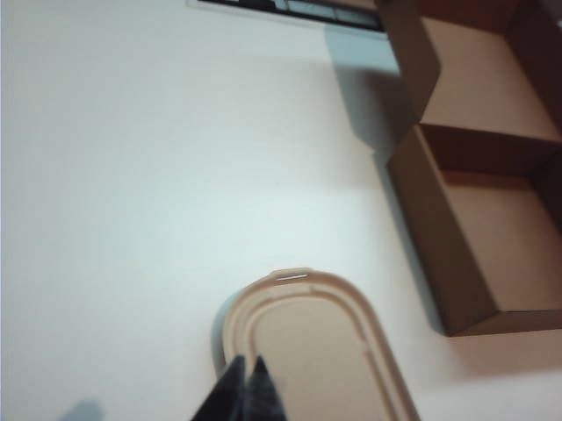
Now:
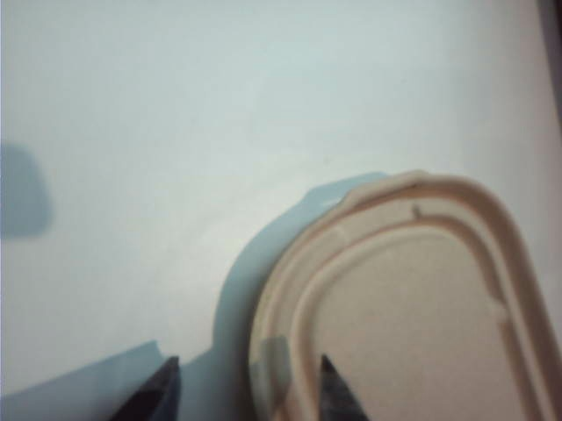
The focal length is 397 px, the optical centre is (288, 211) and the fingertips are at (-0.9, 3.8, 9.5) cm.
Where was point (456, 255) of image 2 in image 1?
[336, 313]
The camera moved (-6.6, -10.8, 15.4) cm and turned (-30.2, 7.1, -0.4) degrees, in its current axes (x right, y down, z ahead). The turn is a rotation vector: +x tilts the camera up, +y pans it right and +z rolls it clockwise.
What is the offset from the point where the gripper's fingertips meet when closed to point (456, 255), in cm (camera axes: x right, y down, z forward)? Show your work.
In image 1: (336, 313)
Lens distortion: small
Corrected for the turn = (336, 313) rotated by (30.2, -7.1, 0.4) degrees = (286, 99)
Parallax in x = 286 - 456 = -170 px
Pixels from centre = 286 - 288 = -2 px
Depth = (focal length * move right - pixels from centre * move ahead) / parallax = (397 * (-6.6) - (-2) * 15.4) / (-170) = (-2620.2 - (-30.8)) / (-170) = -2589.4 / (-170) = 15.2 cm
Right of the camera = (x - centre x) * depth / focal length = (456 - 288) * 15.2 / 397 = 6.4 cm
Down from the camera = (y - centre y) * depth / focal length = (255 - 211) * 15.2 / 397 = 1.7 cm
Offset = (right, down, depth) - fingertips = (6.4, 1.7, 15.2) - (-0.9, 3.8, 9.5) = (7.3, -2.1, 5.7) cm
Between the fingers? no
